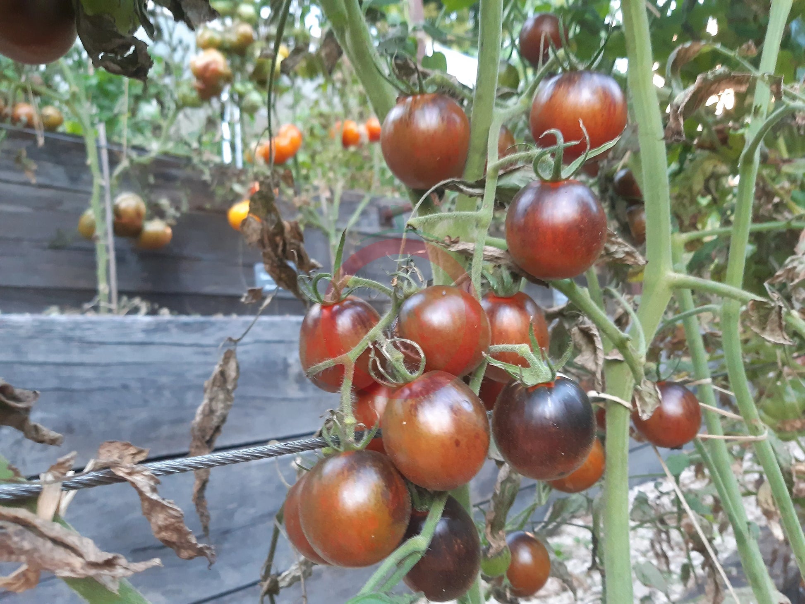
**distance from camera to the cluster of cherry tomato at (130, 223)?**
~624 mm.

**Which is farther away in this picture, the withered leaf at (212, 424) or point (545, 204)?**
The withered leaf at (212, 424).

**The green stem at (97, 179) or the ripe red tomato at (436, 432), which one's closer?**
The ripe red tomato.

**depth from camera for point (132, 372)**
~453 mm.

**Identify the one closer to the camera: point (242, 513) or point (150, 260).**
Point (242, 513).

